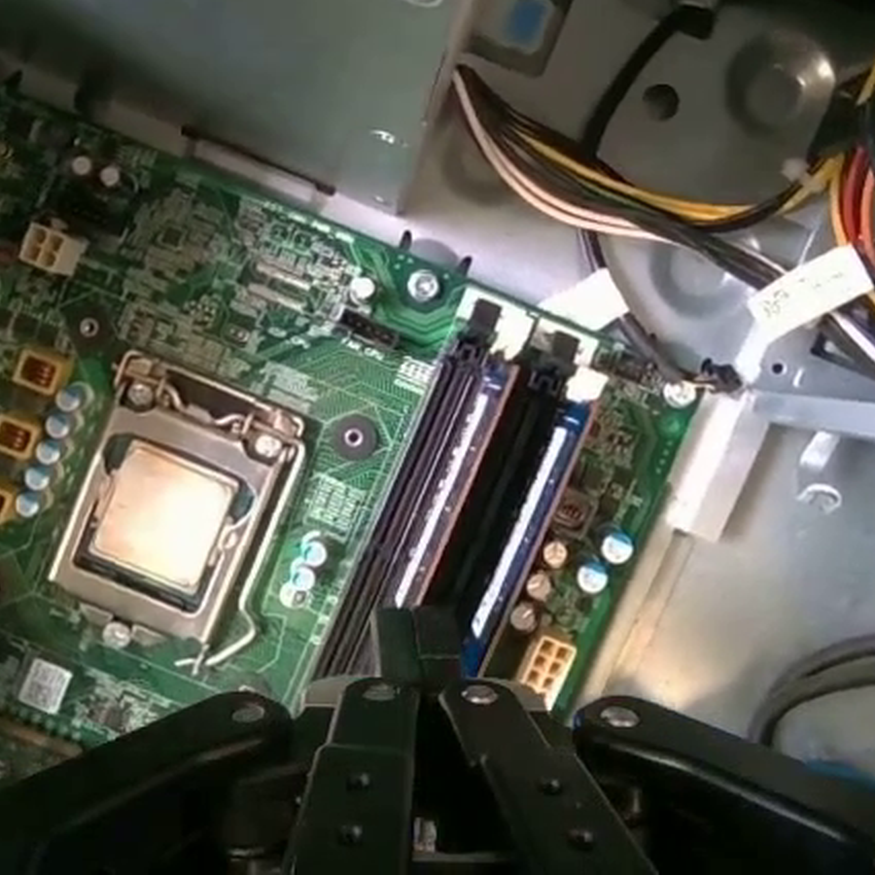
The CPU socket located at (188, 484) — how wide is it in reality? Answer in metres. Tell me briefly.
The estimated width of the CPU socket located at (188, 484) is 0.051 m.
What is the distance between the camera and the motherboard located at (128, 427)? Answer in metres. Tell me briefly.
Measured from the camera, the motherboard located at (128, 427) is 0.210 m away.
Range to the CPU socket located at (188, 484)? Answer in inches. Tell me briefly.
In camera coordinates, the CPU socket located at (188, 484) has a depth of 8.3 in.
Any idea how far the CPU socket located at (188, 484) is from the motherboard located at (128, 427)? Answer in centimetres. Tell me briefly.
Straight-line distance, the CPU socket located at (188, 484) to the motherboard located at (128, 427): 2.1 cm.
